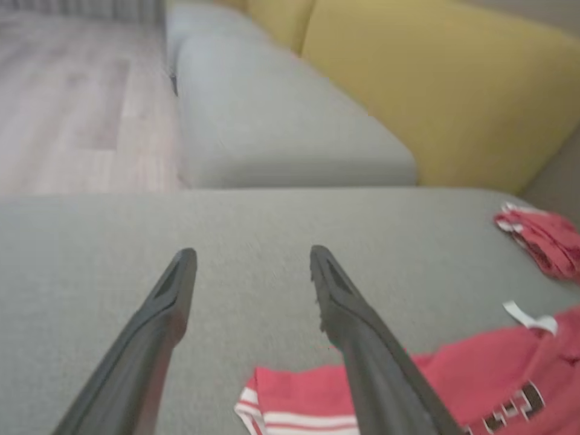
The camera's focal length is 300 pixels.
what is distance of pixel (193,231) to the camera Approximately 363 millimetres
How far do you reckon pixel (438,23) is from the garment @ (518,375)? Approximately 907 millimetres
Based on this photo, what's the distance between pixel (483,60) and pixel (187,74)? Approximately 905 millimetres
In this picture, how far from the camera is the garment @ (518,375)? Approximately 306 millimetres
